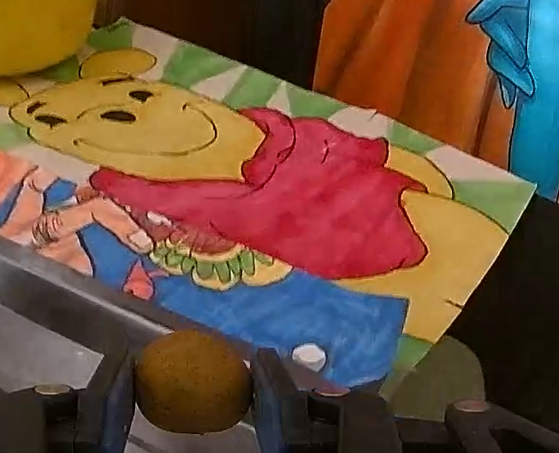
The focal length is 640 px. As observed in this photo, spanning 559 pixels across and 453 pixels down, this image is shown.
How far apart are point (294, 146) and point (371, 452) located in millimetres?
329

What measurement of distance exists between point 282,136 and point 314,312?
0.21 m

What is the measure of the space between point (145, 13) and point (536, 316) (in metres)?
0.54

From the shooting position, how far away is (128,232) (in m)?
0.25

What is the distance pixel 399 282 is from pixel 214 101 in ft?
0.70

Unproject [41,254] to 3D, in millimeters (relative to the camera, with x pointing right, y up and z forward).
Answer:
(-92, -11, 238)

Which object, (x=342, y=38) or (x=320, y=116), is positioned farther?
(x=342, y=38)

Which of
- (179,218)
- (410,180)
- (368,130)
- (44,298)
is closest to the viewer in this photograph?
(44,298)

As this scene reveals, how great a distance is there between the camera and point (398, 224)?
1.117 ft

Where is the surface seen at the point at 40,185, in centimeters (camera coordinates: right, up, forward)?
(-10.7, 1.8, 27.4)

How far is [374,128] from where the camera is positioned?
17.07 inches

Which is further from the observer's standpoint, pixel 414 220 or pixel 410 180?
pixel 410 180

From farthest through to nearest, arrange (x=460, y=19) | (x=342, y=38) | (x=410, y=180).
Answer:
1. (x=342, y=38)
2. (x=460, y=19)
3. (x=410, y=180)

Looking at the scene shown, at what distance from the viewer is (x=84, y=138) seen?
35.9 centimetres

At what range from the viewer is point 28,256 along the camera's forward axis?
228 mm

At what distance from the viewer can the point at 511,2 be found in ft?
1.92

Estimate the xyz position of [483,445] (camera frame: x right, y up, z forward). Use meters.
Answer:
(0.028, -0.029, 0.081)

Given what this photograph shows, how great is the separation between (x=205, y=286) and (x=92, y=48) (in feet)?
1.13

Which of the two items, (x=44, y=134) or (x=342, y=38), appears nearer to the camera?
(x=44, y=134)

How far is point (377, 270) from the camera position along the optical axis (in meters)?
0.30

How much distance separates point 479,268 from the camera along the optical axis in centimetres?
31.5

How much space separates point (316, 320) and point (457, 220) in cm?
16.9

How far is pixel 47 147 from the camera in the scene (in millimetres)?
333
